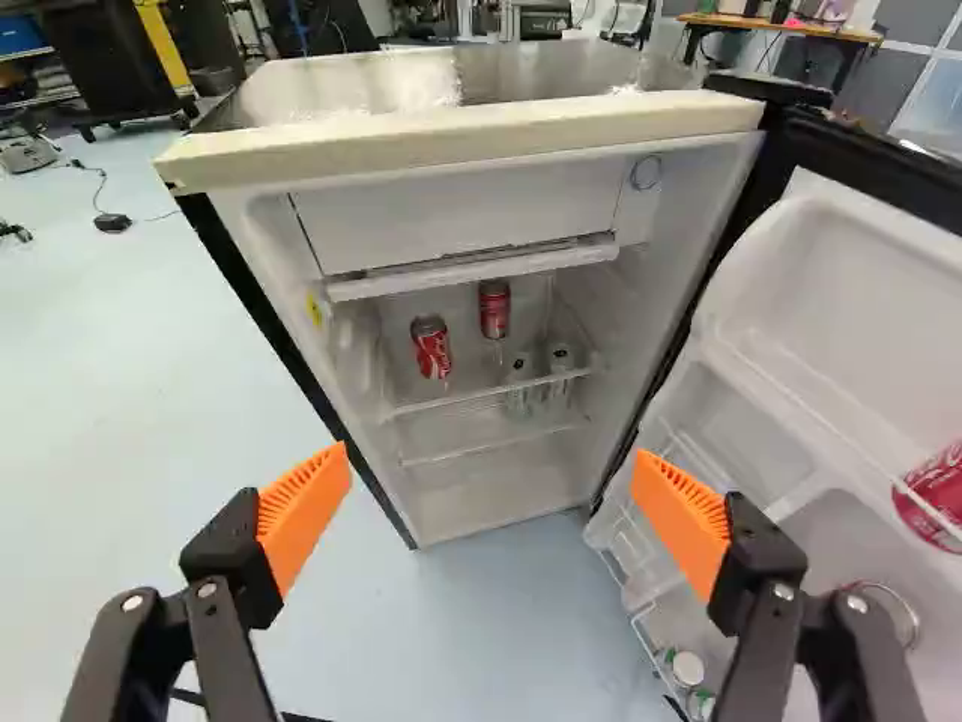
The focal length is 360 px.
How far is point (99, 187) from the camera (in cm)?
232.7
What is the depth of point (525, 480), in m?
0.88
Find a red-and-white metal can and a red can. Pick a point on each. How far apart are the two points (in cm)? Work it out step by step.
Red-and-white metal can: pixel (429, 330), depth ≈ 55.5 cm
Red can: pixel (492, 292), depth ≈ 61.4 cm
Offset across the image ≈ 12.1 cm
Depth offset = 61.4 − 55.5 = 5.9 cm
Distance = √(offset across the image² + depth offset²) = √(12.1² + 5.9²) = 13.5 cm
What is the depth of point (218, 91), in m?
3.09
